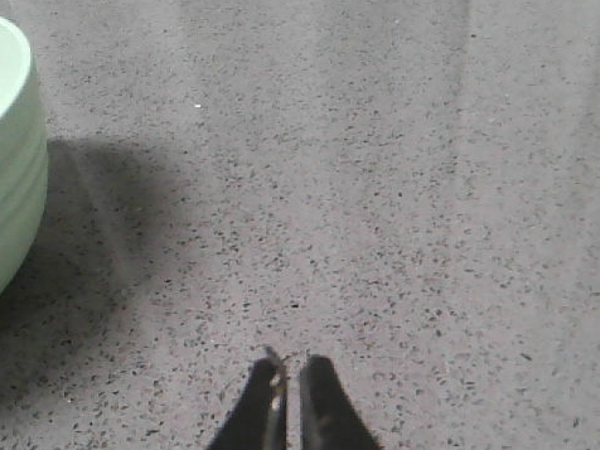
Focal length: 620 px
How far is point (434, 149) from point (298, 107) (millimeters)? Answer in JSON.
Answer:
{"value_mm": 90}
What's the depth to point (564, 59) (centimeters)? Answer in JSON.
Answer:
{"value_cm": 38.3}
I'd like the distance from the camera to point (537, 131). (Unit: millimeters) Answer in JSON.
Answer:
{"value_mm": 328}
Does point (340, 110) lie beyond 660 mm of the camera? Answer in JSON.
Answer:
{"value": false}
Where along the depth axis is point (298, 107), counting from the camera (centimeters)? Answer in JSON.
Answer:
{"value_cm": 37.2}
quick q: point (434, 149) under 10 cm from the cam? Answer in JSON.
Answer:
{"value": false}
